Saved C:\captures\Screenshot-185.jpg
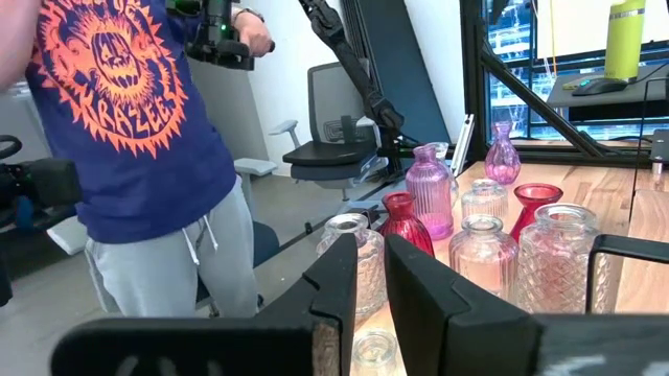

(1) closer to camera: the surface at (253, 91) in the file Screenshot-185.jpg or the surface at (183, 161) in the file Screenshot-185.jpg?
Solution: the surface at (183, 161) in the file Screenshot-185.jpg
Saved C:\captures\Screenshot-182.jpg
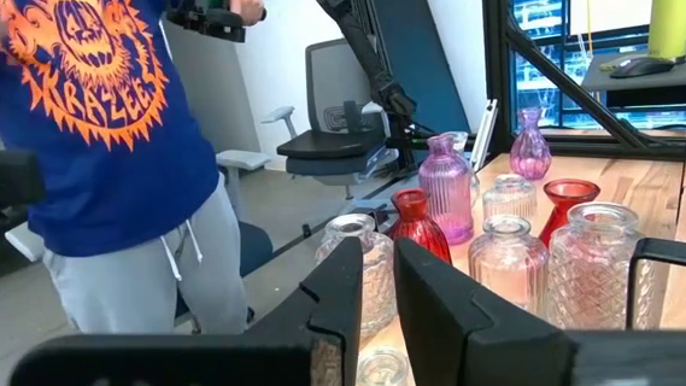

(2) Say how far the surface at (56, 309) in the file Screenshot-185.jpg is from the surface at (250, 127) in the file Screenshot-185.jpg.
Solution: 2.30 metres
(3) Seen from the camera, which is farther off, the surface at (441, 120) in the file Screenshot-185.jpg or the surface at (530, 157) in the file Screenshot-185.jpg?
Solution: the surface at (441, 120) in the file Screenshot-185.jpg
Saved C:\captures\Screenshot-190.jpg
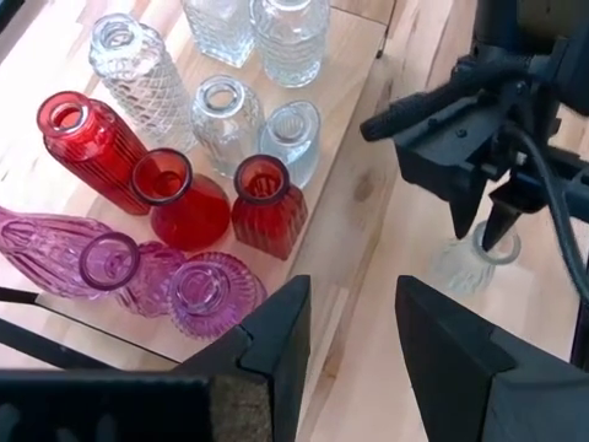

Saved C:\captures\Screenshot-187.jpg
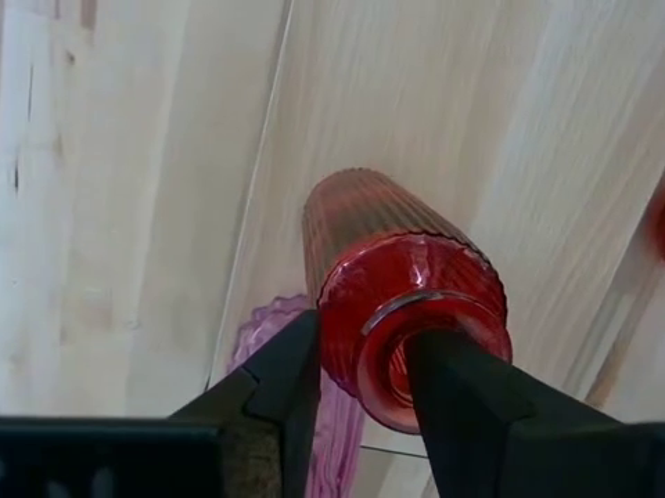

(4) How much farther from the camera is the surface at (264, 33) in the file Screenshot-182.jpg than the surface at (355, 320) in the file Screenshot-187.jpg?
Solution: 3.22 metres
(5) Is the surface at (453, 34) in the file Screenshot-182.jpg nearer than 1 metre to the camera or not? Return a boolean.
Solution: false
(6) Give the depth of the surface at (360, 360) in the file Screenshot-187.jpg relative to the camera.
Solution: 0.10 metres
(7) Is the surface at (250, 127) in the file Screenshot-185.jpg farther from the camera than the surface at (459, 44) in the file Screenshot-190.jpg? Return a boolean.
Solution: true
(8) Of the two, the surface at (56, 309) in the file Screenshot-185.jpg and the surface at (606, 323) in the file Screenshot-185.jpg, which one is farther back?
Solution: the surface at (56, 309) in the file Screenshot-185.jpg
